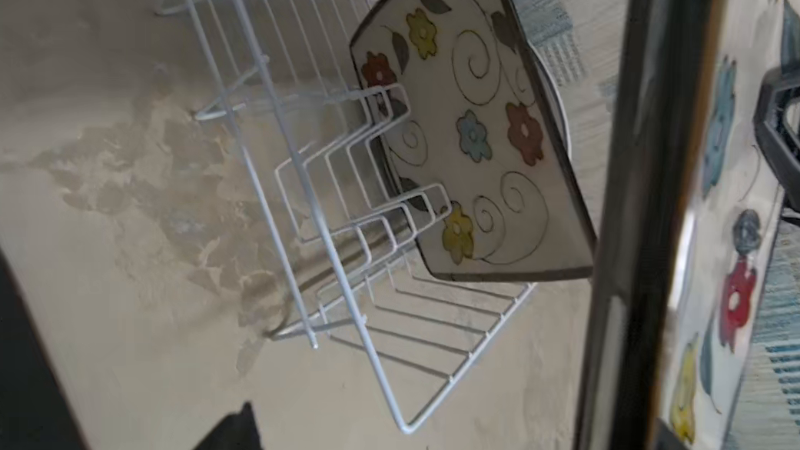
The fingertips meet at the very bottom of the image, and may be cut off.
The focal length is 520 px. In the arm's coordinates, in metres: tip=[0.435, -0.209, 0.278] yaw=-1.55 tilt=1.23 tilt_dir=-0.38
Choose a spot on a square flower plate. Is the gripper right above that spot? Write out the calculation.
Square flower plate: at (478, 137)
Where the gripper would land: (447, 443)
Gap right in the picture ≈ 0.150 m
Gap up in the picture ≈ 0.192 m
Picture right, in the arm's axes = (cos(yaw), sin(yaw)) = (cos(-1.55), sin(-1.55)) = (0.021, -1.000)
Picture up, in the arm's axes = (-sin(yaw), cos(yaw)) = (1.000, 0.021)
Move = gap right × picture right + gap up × picture up = 0.150 × (0.021, -1.000) + 0.192 × (1.000, 0.021) = (0.195, -0.146) m
Goal = tip + move = (0.435, -0.209) + (0.195, -0.146) = (0.630, -0.355) m
Distance to move = √(0.195² + (-0.146)²) = 0.244 m
Lined up (within 0.02 m)? 0.244 ≥ 0.02, so no
